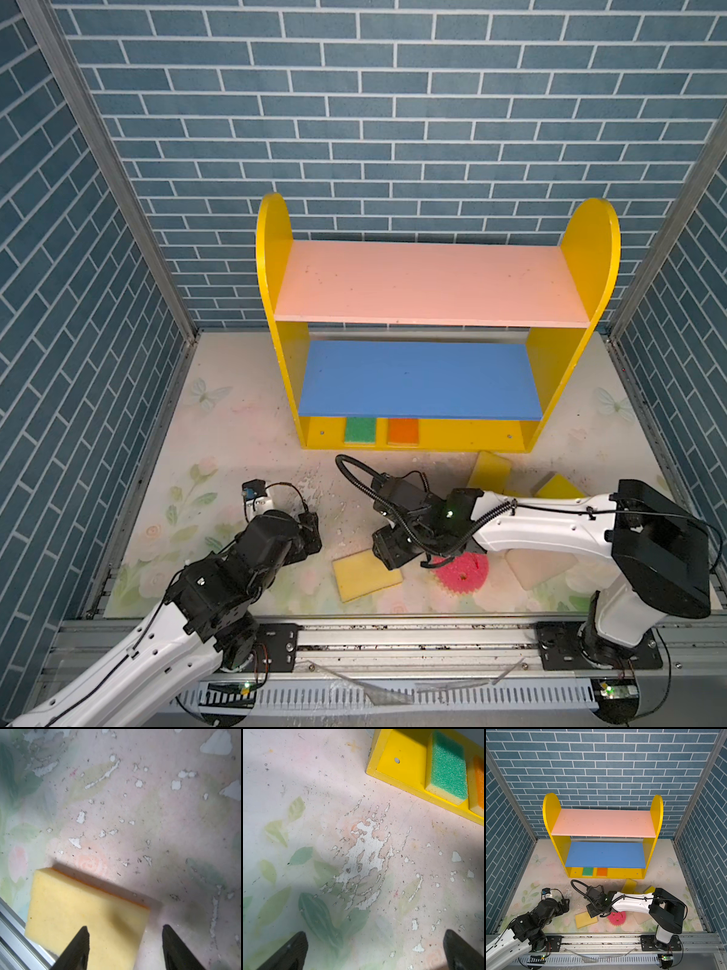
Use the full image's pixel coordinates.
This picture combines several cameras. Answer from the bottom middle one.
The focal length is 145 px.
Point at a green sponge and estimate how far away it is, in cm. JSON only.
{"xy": [449, 767], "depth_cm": 24.0}
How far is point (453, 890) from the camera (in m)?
0.217
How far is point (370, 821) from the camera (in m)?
0.201
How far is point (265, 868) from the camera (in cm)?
14.6
